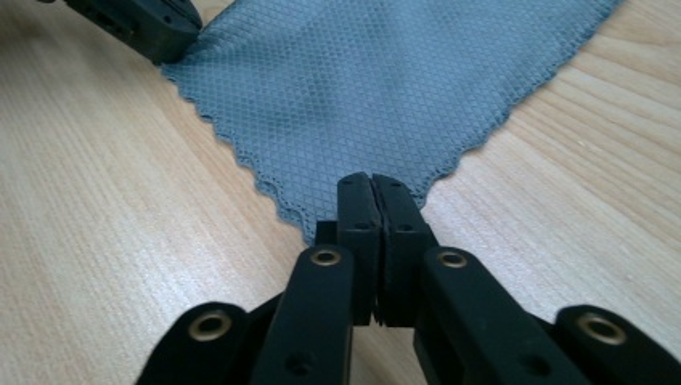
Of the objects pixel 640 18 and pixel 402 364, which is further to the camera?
pixel 640 18

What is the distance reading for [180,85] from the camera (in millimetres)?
144

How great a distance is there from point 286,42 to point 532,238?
122 millimetres

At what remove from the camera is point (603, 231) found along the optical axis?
10.8cm

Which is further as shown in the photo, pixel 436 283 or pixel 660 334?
pixel 660 334

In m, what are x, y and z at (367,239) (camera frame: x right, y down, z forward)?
(0.006, 0.010, 0.073)

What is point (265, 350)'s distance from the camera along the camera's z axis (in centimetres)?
4.8

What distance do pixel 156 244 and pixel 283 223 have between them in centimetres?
4.3

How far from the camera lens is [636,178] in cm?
11.5

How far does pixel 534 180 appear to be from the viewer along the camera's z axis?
4.59 inches

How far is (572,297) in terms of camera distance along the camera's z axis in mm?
100

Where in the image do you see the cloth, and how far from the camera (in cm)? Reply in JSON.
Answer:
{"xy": [384, 87], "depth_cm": 13.7}

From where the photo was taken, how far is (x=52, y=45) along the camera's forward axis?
16.2 centimetres

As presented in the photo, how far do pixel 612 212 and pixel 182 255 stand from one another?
13.9 cm

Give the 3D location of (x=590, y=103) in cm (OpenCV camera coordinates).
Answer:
(9.3, -3.3, 12.9)

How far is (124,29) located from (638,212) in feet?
0.622

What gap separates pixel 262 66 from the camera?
144 mm

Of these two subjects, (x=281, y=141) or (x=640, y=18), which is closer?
(x=281, y=141)
